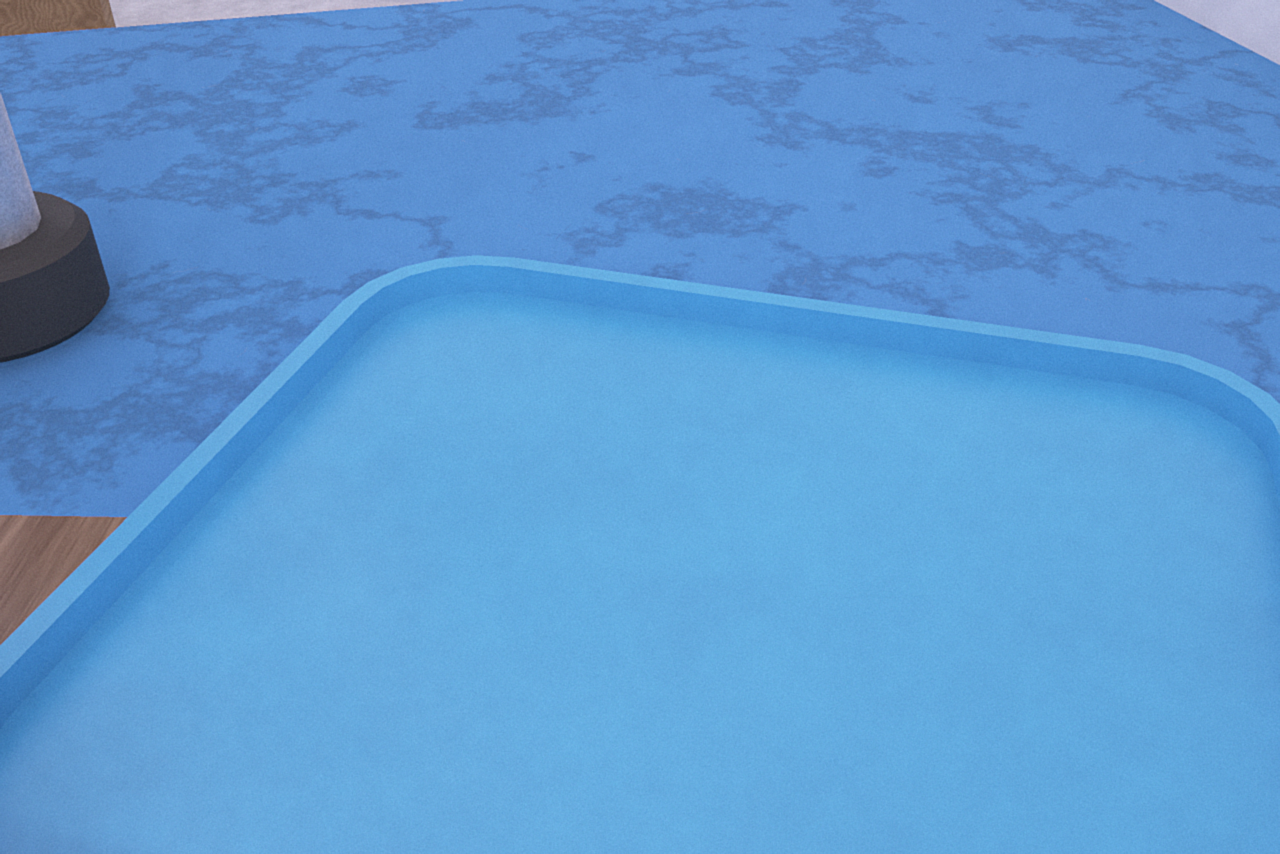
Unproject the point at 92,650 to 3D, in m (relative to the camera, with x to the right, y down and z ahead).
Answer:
(-0.137, 0.056, 0.303)

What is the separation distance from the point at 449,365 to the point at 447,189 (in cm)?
14.7

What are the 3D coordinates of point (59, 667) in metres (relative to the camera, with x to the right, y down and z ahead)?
(-0.143, 0.059, 0.299)

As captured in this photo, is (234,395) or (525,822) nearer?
(525,822)

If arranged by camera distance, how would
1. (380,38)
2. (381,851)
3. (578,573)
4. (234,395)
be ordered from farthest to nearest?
(380,38) → (234,395) → (578,573) → (381,851)

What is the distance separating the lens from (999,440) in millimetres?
371

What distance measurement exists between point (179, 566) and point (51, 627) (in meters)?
0.04

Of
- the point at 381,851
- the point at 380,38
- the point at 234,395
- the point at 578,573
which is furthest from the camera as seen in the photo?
the point at 380,38

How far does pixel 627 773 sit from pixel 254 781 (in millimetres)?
83

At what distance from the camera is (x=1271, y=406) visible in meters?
0.36

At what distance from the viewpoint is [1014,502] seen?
0.35 m

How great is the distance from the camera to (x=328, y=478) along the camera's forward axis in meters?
0.36

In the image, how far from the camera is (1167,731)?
0.917 feet

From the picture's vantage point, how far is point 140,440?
0.38 meters

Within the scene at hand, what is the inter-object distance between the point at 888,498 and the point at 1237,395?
0.12 m

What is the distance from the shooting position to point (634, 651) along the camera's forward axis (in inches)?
11.86

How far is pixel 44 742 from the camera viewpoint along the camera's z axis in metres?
0.28

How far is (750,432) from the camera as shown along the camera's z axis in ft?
1.23

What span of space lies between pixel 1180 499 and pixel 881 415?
0.09 meters

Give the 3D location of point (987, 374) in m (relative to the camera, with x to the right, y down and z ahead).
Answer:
(0.115, -0.017, 0.400)

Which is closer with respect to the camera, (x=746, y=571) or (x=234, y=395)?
(x=746, y=571)

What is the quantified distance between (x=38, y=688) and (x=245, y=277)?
0.690 ft
